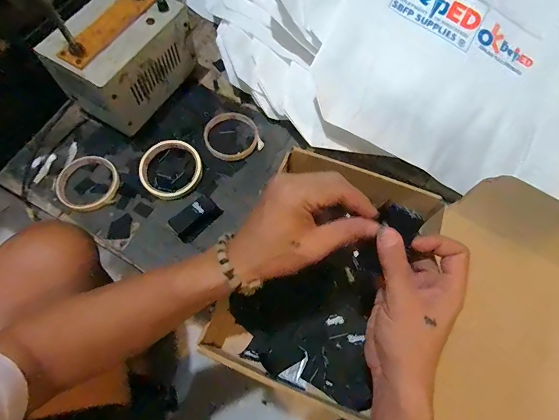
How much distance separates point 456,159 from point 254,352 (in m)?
0.36

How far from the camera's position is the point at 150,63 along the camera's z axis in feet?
1.57

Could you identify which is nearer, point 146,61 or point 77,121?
point 146,61

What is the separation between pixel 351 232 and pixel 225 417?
0.62m

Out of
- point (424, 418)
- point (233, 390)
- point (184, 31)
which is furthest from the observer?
point (233, 390)

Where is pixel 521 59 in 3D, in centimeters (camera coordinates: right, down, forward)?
(34.7, -21.6, 50.6)

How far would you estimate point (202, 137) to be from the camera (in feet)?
1.75

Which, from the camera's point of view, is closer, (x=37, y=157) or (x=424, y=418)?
(x=424, y=418)

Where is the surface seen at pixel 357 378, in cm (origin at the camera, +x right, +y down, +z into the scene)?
(8.8, 19.2, 40.0)

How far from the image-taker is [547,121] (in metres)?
0.50

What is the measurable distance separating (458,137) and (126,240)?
1.546ft

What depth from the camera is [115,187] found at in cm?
50.1

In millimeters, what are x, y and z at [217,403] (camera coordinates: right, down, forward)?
(-133, 413, 745)

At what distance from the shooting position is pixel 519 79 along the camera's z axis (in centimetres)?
50.1

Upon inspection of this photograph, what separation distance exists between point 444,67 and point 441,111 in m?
0.07

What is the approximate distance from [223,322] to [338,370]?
14.7 cm

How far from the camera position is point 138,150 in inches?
20.55

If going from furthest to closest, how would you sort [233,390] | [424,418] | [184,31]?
[233,390]
[184,31]
[424,418]

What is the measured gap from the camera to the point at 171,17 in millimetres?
481

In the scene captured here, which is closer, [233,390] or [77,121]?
[77,121]

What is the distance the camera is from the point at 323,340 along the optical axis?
42.0cm

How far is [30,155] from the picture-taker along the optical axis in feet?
1.73

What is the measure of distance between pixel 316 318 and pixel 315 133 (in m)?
0.25
